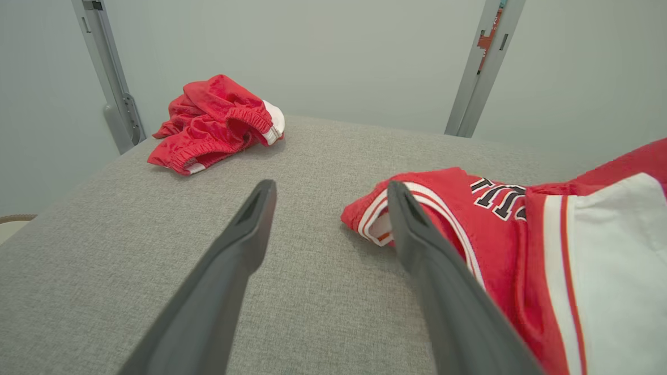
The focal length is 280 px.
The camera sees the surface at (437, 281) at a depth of 7 cm.
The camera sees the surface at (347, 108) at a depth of 75 cm.
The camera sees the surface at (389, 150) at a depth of 37 cm.
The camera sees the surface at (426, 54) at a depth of 64 cm.
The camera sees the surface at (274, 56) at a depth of 69 cm.
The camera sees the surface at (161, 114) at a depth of 84 cm.
